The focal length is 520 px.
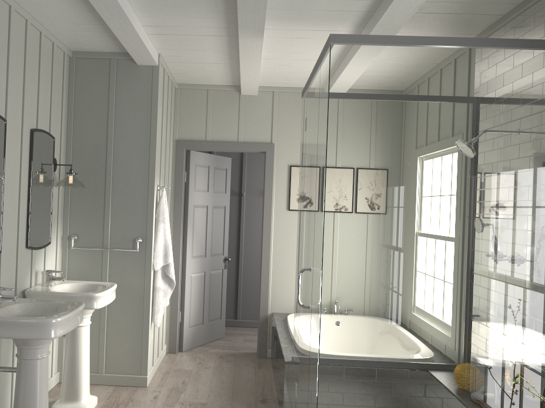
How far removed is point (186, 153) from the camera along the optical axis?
5.37 metres

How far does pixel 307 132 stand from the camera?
3.27m

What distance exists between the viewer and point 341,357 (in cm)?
247

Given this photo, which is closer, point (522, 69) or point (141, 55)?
point (522, 69)

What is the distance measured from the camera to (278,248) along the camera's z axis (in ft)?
17.5

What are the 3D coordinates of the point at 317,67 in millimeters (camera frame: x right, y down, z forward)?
(248, -752, 2900)

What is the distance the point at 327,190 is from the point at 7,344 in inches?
92.5

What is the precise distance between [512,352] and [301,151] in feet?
5.83

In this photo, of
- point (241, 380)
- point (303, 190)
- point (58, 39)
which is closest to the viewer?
point (303, 190)

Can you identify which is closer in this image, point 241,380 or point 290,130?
point 241,380

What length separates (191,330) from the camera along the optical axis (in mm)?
5457

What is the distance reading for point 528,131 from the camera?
8.28ft

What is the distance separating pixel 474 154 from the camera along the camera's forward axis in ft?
8.24

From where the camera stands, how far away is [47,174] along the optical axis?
3.80 m

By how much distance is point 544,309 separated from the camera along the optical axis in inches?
99.3

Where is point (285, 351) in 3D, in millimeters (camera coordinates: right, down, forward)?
(93, 1107, 3920)

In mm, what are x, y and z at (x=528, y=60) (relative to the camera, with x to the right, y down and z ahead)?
(1185, -666, 2526)

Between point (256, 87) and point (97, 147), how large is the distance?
64.3 inches

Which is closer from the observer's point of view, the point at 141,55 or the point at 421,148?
the point at 421,148

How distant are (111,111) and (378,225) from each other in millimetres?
2686

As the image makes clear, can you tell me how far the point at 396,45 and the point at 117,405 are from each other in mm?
3147

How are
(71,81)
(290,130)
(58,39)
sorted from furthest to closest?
1. (290,130)
2. (71,81)
3. (58,39)

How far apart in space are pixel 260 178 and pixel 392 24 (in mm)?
3599
